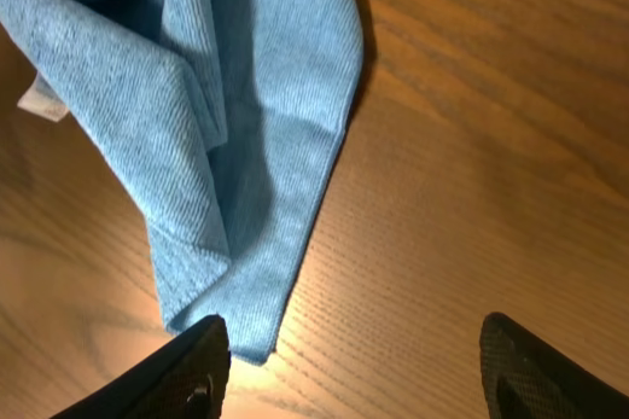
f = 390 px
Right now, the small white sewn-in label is 27.8 cm from the gripper tips.
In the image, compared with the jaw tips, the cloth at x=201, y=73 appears higher.
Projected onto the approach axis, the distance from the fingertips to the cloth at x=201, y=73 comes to 13.7 cm.
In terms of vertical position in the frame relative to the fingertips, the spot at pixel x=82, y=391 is further down.
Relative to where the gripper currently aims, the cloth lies 7.7 cm to the left and 4.7 cm up.
